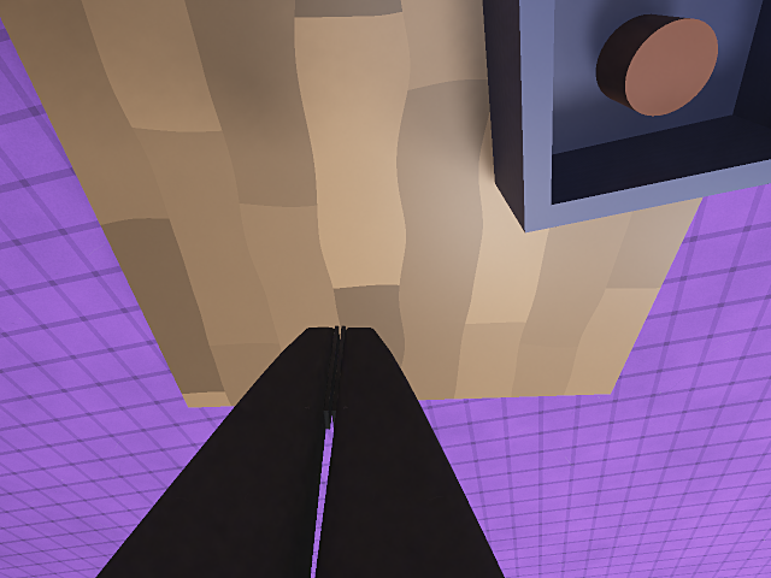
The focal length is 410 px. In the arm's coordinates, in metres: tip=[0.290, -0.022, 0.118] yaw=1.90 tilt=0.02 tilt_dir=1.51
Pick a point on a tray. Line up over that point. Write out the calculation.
Tray: at (607, 134)
Going straight down, the gripper lands at: (352, 209)
Gap right in the image ≈ 0.092 m
Gap up in the image ≈ 0.031 m
Image right, in the arm's axes = (cos(yaw), sin(yaw)) = (cos(1.90), sin(1.90)) = (-0.323, 0.946)
Image up, in the arm's axes = (-sin(yaw), cos(yaw)) = (-0.946, -0.323)
Move = gap right × image right + gap up × image up = 0.092 × (-0.323, 0.946) + 0.031 × (-0.946, -0.323) = (-0.059, 0.077) m
Target = tip + move = (0.290, -0.022) + (-0.059, 0.077) = (0.231, 0.055) m
Length of the move = √((-0.059)² + 0.077²) = 0.097 m
Lined up to begin with (within 0.02 m)? 0.097 ≥ 0.02, so no
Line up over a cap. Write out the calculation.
Cap: at (657, 63)
Going straight down, the gripper lands at: (352, 209)
Gap right in the image ≈ 0.088 m
Gap up in the image ≈ 0.056 m
Image right, in the arm's axes = (cos(yaw), sin(yaw)) = (cos(1.90), sin(1.90)) = (-0.323, 0.946)
Image up, in the arm's axes = (-sin(yaw), cos(yaw)) = (-0.946, -0.323)
Move = gap right × image right + gap up × image up = 0.088 × (-0.323, 0.946) + 0.056 × (-0.946, -0.323) = (-0.081, 0.065) m
Target = tip + move = (0.290, -0.022) + (-0.081, 0.065) = (0.209, 0.043) m
Length of the move = √((-0.081)² + 0.065²) = 0.104 m
Lined up to begin with (within 0.02 m)? 0.104 ≥ 0.02, so no
